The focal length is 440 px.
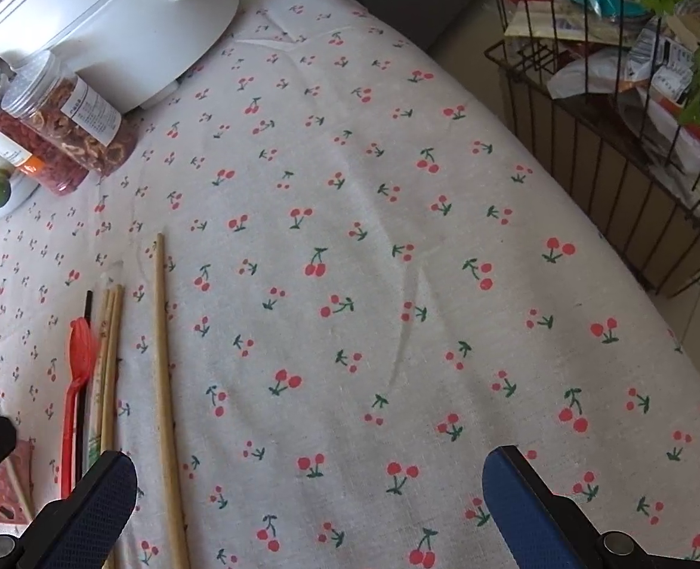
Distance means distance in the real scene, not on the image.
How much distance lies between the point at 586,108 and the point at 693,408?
292 mm

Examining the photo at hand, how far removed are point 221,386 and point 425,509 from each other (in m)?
0.13

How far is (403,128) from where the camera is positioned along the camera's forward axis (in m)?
0.26

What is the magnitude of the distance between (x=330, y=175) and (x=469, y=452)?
0.17 metres

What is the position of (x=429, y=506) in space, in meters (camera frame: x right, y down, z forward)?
(0.036, 0.095, 0.173)

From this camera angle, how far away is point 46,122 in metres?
0.28

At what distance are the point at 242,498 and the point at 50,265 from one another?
275 millimetres

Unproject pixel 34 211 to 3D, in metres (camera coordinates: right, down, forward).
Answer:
(-0.323, -0.084, 0.373)

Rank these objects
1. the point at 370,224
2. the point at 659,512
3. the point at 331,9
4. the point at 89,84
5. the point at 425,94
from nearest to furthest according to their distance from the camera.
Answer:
the point at 659,512
the point at 370,224
the point at 425,94
the point at 89,84
the point at 331,9

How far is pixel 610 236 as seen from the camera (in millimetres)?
441

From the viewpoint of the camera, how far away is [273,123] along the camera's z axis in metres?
0.30

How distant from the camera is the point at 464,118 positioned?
252mm

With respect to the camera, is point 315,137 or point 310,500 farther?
point 315,137

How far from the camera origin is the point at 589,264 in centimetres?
19.3

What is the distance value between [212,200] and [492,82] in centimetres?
55.9

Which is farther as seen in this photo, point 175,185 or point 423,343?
point 175,185

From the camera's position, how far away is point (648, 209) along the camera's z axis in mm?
341

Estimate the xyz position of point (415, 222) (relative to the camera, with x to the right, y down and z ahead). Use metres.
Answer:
(0.035, -0.033, 0.234)

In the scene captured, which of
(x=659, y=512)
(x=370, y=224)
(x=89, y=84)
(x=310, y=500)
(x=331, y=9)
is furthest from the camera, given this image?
(x=331, y=9)

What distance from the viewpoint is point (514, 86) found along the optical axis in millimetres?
406

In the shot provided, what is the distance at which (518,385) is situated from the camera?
0.18 meters

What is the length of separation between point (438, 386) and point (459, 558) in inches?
3.08

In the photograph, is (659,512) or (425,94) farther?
(425,94)
